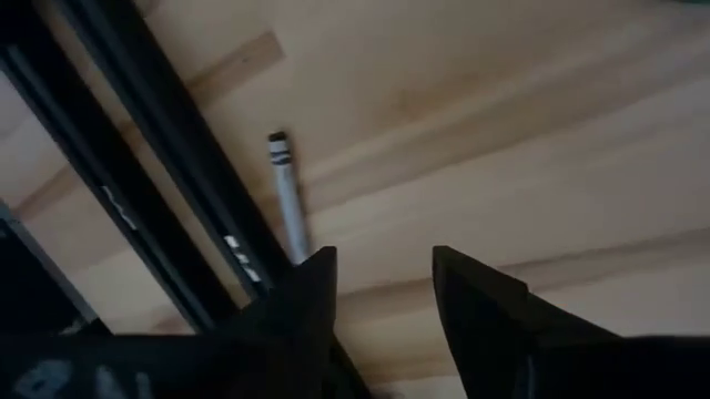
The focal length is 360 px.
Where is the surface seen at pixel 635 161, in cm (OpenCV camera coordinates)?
(10.1, -1.5, 13.0)

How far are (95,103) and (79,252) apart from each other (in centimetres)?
12.0

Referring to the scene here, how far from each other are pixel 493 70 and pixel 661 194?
0.256ft

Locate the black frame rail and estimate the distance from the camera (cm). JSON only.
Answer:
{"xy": [191, 150], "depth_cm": 16.4}

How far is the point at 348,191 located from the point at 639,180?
114 millimetres

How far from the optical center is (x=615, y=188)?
13.6cm

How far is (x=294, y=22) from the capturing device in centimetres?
14.2

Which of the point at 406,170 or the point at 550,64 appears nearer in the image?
the point at 550,64

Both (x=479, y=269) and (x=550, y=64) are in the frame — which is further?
(x=550, y=64)

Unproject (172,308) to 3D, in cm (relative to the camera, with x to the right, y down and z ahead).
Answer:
(-12.3, 7.1, 23.8)

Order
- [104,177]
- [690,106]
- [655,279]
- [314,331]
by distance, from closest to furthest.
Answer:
[314,331] < [690,106] < [655,279] < [104,177]

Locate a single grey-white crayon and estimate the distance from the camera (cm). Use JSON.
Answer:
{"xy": [287, 190], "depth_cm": 16.9}

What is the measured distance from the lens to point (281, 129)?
0.163 metres

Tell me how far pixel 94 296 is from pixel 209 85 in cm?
19.9

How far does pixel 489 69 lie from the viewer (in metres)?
0.130

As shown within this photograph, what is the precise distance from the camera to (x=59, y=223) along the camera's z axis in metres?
0.236

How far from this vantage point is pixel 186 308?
0.677 ft

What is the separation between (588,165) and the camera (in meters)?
0.135

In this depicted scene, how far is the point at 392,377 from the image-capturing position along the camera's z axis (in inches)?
8.29
